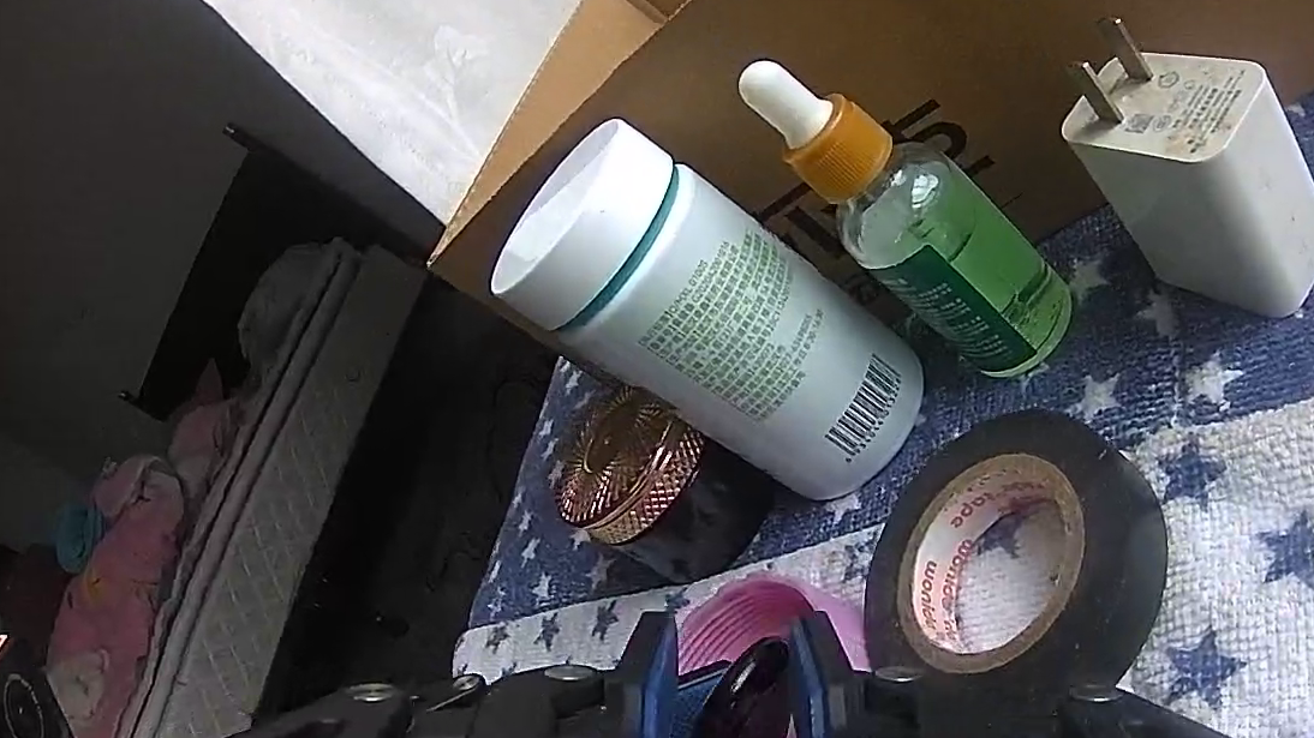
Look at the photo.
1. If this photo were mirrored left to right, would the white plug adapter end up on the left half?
Yes.
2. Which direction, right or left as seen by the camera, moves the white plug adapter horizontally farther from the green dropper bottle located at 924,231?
Right.
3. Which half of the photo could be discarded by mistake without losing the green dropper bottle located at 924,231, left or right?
Left.
